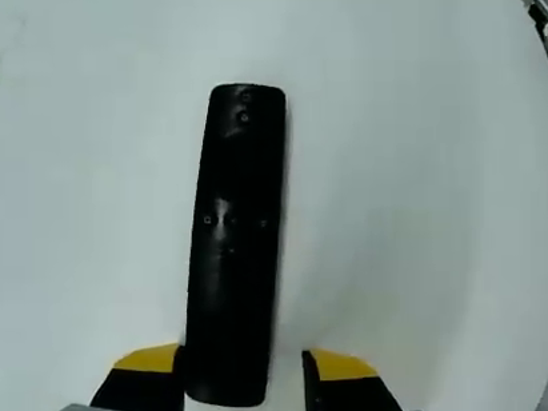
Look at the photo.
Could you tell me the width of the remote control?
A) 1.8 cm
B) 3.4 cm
B
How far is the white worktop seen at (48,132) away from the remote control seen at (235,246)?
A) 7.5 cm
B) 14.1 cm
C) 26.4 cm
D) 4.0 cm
B
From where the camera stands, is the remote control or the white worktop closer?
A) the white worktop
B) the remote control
B
